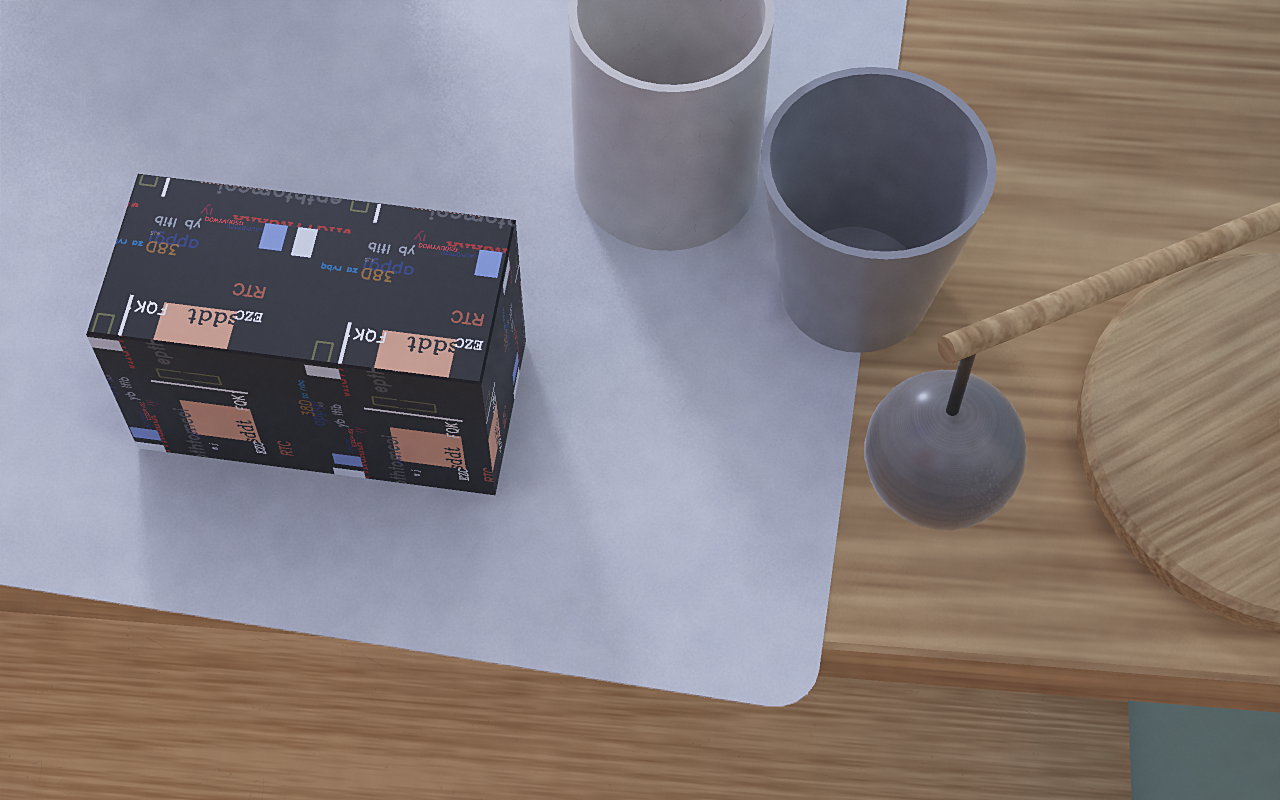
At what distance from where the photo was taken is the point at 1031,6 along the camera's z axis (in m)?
0.82

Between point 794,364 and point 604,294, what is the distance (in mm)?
75

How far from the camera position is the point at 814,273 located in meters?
0.69

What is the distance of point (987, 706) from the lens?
1.54 metres

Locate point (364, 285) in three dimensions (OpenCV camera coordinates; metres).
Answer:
(-0.089, -0.037, 0.655)

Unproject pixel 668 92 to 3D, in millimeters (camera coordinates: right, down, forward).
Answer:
(9, -102, 674)

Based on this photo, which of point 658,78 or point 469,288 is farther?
point 658,78

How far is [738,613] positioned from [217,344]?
0.640ft

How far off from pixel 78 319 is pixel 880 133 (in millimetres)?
299

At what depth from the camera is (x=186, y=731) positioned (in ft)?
5.01

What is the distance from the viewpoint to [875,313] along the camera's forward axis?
70.3 cm

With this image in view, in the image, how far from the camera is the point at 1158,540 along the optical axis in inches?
27.02

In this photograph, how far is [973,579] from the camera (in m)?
0.69

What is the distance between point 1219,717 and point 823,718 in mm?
347

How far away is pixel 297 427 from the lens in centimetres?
68.2

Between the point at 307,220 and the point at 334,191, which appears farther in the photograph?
the point at 334,191
